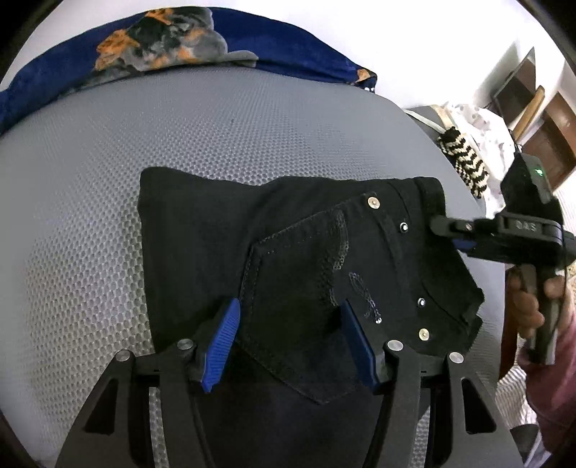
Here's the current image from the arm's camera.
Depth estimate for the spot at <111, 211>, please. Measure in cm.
~13cm.
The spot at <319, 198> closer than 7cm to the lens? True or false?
False.
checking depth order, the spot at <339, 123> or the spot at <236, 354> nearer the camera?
The spot at <236, 354>.
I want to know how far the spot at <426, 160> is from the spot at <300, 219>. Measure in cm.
~40cm.
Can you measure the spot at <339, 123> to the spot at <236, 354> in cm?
~33cm.
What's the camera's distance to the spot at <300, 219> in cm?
~15cm.
